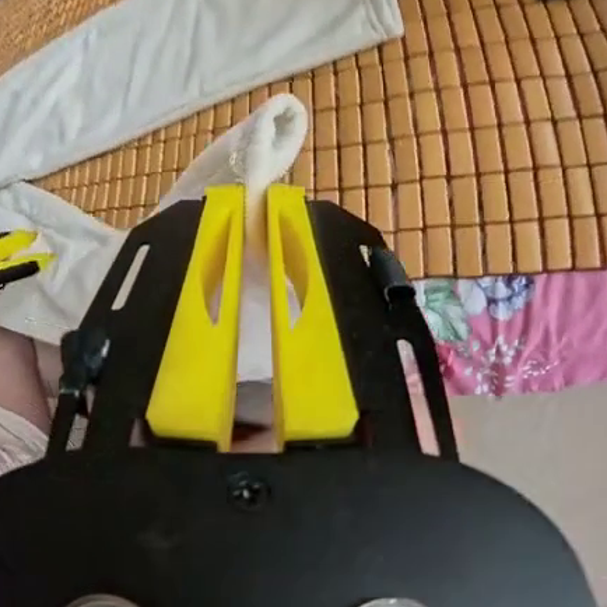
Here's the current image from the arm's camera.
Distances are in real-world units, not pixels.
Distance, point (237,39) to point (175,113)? 14.5 cm
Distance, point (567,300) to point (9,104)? 109.9 cm
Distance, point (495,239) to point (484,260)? 2.4 cm
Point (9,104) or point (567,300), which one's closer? point (567,300)
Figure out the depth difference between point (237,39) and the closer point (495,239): 9.1 cm
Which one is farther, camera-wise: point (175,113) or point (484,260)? point (175,113)
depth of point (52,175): 61.9 cm
